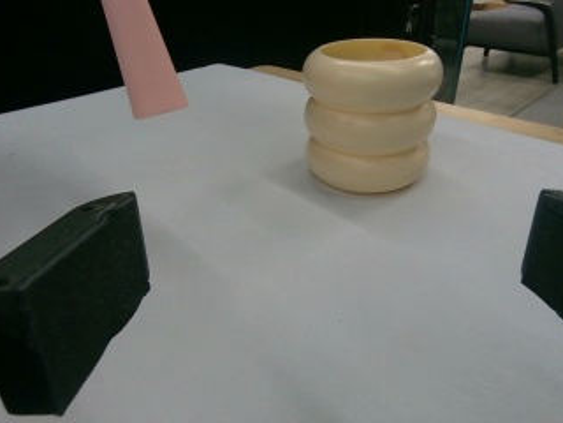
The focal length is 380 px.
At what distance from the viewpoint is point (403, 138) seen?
268mm

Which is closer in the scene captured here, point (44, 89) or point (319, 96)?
point (319, 96)

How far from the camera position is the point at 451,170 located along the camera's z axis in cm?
32.2

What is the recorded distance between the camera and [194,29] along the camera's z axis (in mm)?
872

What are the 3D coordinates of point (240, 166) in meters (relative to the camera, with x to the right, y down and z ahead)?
(-0.037, -0.041, 0.352)

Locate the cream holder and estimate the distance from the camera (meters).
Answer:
[373, 113], 0.261 meters

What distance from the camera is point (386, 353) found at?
0.18 meters

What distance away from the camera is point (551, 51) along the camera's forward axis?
105.85 inches

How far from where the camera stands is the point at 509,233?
245 millimetres

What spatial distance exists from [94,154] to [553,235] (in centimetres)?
40.2

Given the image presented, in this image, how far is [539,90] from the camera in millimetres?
2595

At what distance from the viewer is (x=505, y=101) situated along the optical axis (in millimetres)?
2457

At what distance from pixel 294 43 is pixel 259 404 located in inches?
43.85

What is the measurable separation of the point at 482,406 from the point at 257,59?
40.04 inches

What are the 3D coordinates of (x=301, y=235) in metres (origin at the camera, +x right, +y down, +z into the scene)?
(0.014, 0.016, 0.261)

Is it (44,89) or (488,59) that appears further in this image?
(488,59)

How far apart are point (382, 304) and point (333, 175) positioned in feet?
0.39

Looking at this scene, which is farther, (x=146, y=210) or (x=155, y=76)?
(x=146, y=210)
